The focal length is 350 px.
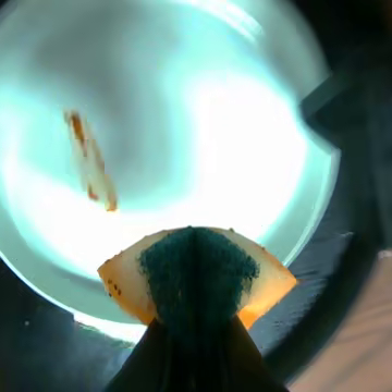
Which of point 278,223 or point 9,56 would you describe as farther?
point 278,223

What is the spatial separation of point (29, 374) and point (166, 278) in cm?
16.4

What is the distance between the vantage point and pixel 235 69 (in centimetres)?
19.6

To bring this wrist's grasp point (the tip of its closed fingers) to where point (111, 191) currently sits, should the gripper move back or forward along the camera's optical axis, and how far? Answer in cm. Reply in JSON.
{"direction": "forward", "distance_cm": 9.5}

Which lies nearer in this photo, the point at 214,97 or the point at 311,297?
the point at 214,97

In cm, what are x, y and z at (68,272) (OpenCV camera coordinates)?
(-7.0, 4.2, 19.3)

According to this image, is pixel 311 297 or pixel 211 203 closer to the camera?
pixel 211 203

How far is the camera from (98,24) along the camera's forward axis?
0.557 feet

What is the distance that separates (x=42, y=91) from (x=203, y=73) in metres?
0.083

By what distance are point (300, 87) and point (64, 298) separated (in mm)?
177

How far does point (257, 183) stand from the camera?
214 mm

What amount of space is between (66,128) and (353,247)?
7.64 inches

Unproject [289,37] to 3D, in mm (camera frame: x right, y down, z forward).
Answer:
(52, -88, 196)

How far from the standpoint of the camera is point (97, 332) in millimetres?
206

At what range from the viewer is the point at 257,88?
0.661ft

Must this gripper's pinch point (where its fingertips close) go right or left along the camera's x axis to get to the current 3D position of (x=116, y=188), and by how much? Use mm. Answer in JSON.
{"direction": "left", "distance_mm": 42}

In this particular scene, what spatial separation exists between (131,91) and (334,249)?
16.7cm

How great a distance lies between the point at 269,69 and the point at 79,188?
0.407ft

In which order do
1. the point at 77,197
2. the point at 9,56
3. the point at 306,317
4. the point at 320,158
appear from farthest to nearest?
the point at 306,317
the point at 320,158
the point at 77,197
the point at 9,56

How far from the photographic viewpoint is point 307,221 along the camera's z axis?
21.5 cm

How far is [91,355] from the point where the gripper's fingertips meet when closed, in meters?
0.142

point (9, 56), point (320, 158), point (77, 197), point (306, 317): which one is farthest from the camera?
point (306, 317)

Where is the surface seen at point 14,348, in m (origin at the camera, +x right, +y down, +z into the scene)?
(-0.101, 0.084, 0.194)

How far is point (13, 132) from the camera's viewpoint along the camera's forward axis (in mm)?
171

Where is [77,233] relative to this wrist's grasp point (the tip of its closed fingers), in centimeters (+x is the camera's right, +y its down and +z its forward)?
(-6.2, -1.4, 9.5)

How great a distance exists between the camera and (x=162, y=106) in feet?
0.620

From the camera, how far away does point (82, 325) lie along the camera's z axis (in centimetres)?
20.2
